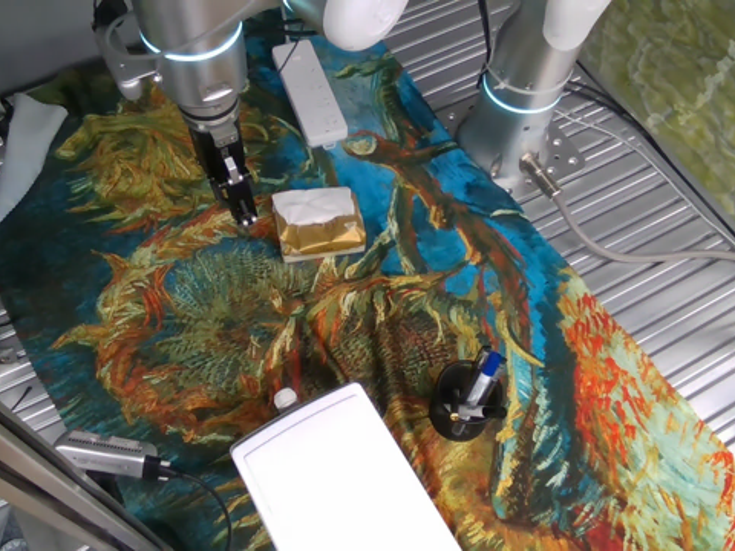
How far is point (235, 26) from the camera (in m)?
0.69
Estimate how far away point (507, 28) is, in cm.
99.8
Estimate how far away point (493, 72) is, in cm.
106.0
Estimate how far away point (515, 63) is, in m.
1.01
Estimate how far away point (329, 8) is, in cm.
61.6
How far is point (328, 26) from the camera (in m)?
0.63
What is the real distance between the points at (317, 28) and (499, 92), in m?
0.50
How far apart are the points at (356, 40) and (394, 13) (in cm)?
4.6
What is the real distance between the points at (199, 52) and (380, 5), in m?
0.18
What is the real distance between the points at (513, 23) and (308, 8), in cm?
45.0
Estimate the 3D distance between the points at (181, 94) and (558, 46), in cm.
53.2
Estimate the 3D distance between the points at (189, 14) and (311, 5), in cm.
11.0
